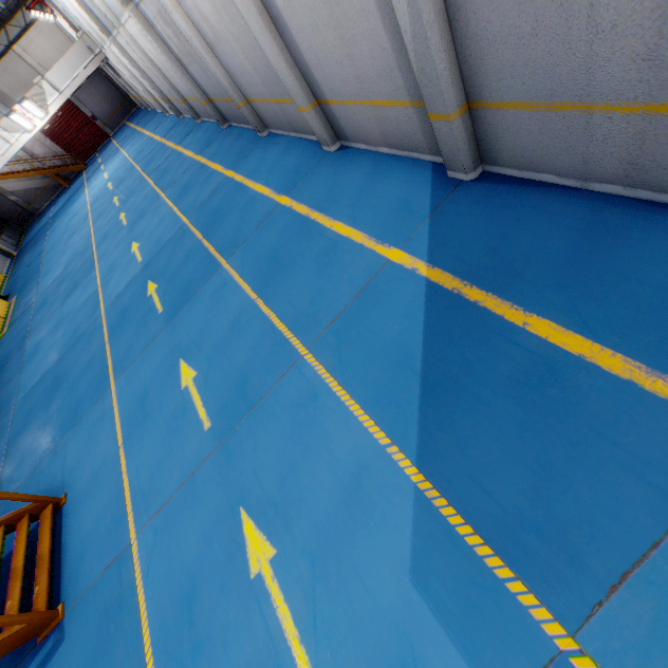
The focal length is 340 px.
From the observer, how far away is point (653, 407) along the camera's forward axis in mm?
2826

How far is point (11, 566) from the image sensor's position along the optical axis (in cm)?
657

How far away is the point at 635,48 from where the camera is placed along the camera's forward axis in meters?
2.73

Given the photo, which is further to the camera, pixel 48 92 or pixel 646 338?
pixel 48 92

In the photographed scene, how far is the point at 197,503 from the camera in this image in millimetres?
4888

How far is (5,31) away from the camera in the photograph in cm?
2648

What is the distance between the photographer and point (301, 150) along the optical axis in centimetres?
877

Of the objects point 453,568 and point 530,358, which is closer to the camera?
point 453,568

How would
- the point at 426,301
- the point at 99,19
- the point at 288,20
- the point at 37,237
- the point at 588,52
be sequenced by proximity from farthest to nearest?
1. the point at 37,237
2. the point at 99,19
3. the point at 288,20
4. the point at 426,301
5. the point at 588,52

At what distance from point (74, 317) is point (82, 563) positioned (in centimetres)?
918

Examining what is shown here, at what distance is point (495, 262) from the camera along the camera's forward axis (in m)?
4.25

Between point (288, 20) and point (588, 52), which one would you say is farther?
point (288, 20)

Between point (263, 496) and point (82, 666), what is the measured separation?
344 cm

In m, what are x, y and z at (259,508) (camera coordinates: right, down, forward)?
(-0.95, 2.23, 4.31)

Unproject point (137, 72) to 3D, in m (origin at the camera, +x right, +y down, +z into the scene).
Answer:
(-10.01, -13.36, 17.21)

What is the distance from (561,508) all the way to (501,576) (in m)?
0.75

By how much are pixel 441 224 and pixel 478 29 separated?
217cm

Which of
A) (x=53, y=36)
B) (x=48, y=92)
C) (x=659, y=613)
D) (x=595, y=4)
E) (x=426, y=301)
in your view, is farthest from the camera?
(x=53, y=36)

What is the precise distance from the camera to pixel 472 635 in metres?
2.73

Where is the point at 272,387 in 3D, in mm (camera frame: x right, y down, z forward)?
(-955, 826, 5226)

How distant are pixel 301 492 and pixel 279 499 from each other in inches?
13.4

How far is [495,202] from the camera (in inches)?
185

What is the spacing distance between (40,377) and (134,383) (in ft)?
19.4
